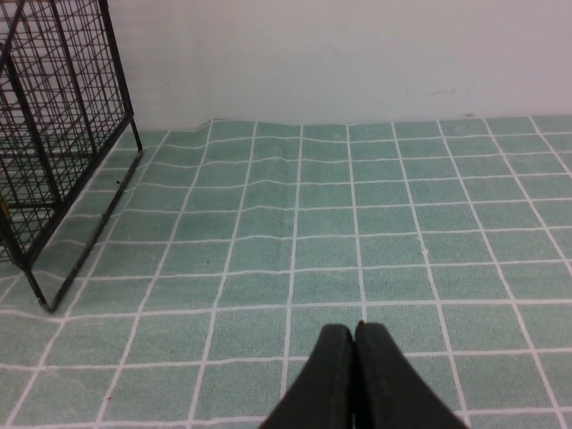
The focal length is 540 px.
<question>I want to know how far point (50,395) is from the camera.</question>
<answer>30.7 cm</answer>
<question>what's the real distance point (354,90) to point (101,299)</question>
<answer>33.3 cm</answer>
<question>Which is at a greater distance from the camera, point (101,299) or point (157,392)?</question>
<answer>point (101,299)</answer>
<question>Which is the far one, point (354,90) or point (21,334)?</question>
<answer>point (354,90)</answer>
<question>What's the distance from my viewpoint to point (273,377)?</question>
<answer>30.2 cm</answer>
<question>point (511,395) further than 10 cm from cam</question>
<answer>yes</answer>
